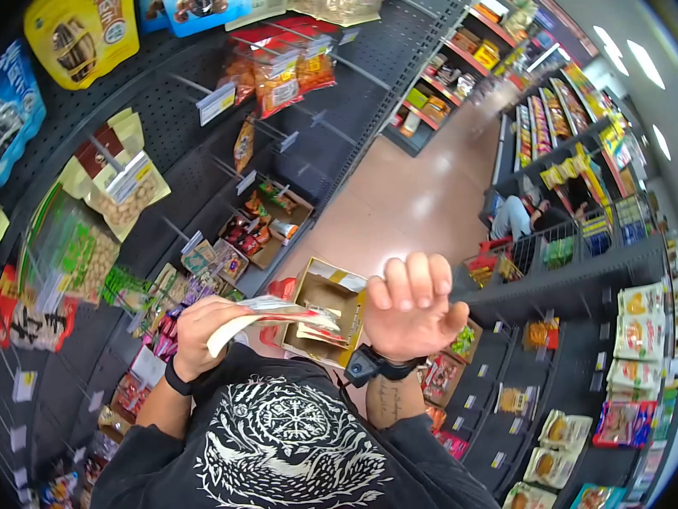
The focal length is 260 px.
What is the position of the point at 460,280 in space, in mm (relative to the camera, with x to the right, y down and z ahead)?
(932, 195, 1832)

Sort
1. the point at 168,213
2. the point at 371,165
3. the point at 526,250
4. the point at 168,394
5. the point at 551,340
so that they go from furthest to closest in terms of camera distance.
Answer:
the point at 371,165 > the point at 526,250 > the point at 551,340 > the point at 168,213 > the point at 168,394

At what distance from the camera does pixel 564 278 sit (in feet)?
2.66

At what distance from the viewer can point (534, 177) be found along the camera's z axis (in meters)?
1.72

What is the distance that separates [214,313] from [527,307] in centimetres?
146.4

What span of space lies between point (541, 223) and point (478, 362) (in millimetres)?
1047

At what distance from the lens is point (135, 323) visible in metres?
0.41

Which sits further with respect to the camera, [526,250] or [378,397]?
[526,250]

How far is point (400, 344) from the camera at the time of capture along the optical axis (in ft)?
0.83

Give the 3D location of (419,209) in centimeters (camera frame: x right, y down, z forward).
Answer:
(71.8, -40.1, 222.1)

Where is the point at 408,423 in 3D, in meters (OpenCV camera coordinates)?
(0.107, 0.256, 0.324)

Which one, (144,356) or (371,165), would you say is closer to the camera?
(144,356)

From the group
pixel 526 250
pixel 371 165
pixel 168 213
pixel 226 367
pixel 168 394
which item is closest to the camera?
pixel 168 394

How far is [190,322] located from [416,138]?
2.16 metres

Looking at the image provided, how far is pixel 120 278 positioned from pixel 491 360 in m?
1.72

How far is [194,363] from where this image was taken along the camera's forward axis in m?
0.27

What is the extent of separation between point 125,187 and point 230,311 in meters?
0.20

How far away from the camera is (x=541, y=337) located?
994mm

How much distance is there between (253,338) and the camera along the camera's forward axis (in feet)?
4.22

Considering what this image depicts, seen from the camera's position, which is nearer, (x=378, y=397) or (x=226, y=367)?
(x=378, y=397)

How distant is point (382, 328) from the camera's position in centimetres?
25.2

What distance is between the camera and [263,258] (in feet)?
4.33

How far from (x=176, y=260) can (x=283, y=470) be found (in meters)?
0.83
